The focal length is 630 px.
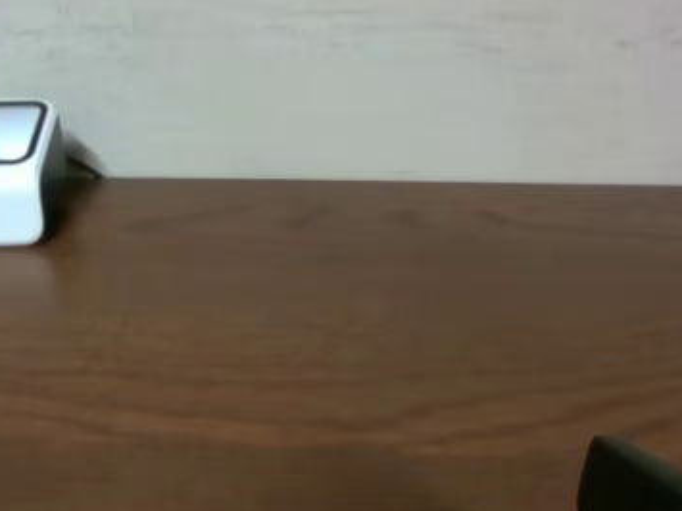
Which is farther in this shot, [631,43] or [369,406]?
[631,43]

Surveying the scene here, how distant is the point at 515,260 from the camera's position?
19.51 inches

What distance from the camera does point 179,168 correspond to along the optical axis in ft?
1.95

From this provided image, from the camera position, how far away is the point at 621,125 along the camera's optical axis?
601mm

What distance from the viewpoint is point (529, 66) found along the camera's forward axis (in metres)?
0.57

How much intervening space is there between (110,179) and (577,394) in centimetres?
44.6

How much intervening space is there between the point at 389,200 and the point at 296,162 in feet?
0.32

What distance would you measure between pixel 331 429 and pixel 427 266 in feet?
0.62

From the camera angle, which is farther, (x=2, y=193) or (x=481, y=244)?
(x=481, y=244)

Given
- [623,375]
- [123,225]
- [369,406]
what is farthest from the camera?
[123,225]

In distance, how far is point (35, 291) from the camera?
1.361 ft

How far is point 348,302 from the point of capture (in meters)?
0.43

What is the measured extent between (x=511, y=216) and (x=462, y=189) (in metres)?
0.06

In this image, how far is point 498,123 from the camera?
1.943 ft

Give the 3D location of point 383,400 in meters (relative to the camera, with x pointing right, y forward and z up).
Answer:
(0.022, 0.348, -0.080)

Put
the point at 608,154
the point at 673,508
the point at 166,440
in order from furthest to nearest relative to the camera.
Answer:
the point at 608,154
the point at 166,440
the point at 673,508

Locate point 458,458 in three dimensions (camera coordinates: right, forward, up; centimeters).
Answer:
(5.7, 31.7, -10.1)

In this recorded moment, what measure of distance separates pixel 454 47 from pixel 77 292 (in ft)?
1.22

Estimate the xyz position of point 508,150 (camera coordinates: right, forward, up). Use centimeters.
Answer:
(15.1, 60.5, 9.6)

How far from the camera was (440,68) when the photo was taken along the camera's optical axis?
565 mm

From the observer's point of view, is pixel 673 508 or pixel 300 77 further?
pixel 300 77

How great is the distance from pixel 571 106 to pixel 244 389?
16.02 inches

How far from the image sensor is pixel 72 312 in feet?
1.30
